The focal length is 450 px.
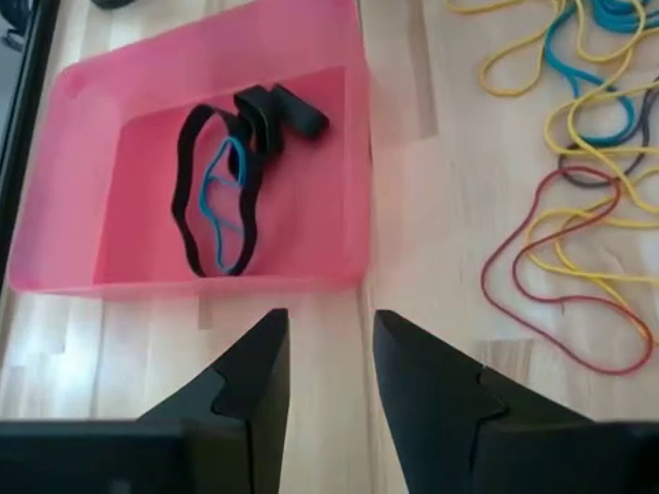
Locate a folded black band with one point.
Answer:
[282, 117]

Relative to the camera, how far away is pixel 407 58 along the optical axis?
12.18 inches

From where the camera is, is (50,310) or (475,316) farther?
(50,310)

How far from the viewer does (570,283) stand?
0.24 meters

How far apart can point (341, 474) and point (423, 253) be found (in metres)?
0.13

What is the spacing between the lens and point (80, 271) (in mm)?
341

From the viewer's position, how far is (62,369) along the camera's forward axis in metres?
0.34

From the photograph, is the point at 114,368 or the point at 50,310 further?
the point at 50,310

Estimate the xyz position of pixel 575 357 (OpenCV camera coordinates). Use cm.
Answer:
(12.0, 5.4, 22.6)

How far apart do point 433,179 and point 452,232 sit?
0.04m

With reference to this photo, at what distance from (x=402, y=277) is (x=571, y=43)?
170 millimetres

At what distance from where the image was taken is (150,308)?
0.33 m

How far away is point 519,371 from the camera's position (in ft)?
0.76

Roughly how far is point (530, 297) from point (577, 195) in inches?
2.37

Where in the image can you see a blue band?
(223, 206)

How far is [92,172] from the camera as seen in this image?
1.206 feet

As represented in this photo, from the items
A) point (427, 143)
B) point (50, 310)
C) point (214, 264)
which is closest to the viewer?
point (427, 143)

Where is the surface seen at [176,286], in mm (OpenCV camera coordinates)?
(-101, 26, 284)

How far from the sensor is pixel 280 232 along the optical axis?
304mm
